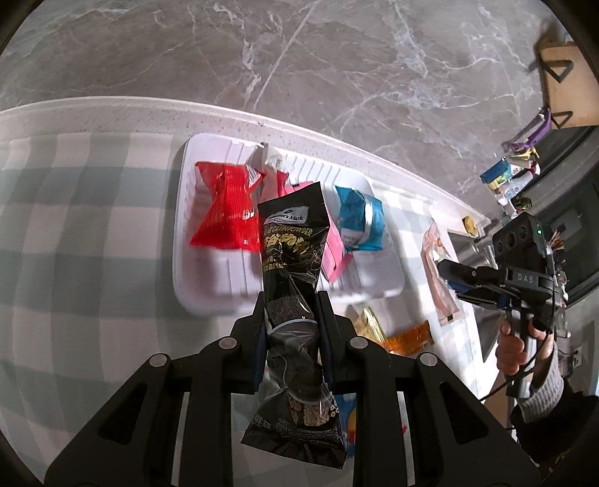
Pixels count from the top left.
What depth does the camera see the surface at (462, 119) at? 28.3 cm
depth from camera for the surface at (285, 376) 8.5 cm
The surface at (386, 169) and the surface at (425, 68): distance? 20.0 cm
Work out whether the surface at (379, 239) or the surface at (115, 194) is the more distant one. The surface at (379, 239)
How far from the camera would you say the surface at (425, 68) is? 19.9 cm
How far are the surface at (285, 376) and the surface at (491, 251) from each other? 111.8 cm
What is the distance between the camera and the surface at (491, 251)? 75.4 cm
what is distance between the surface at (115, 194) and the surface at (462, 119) 51.6 cm
